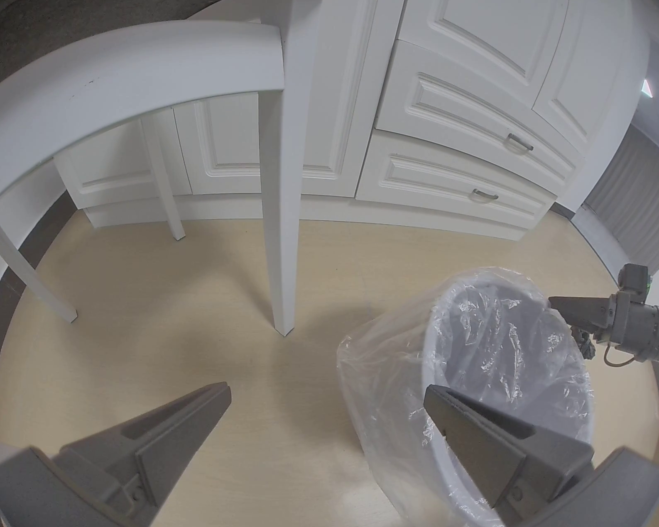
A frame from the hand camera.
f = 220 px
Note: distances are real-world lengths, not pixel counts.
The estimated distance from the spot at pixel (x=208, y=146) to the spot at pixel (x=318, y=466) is 61.0 centimetres.
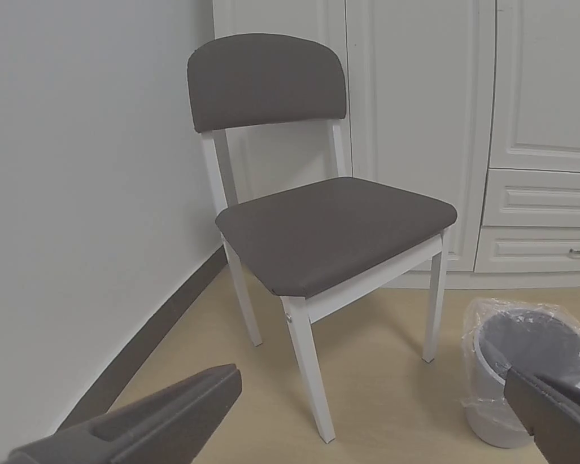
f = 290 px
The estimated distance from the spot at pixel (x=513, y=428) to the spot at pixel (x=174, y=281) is 105.0 centimetres.
